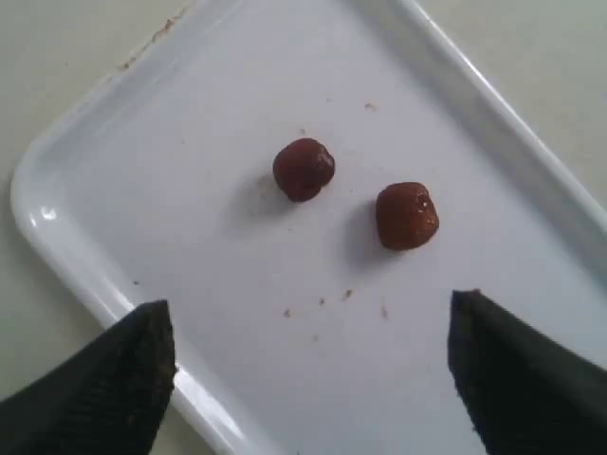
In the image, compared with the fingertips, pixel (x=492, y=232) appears higher.
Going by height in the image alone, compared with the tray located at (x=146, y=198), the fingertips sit lower.
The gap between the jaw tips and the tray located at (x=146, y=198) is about 125 mm.
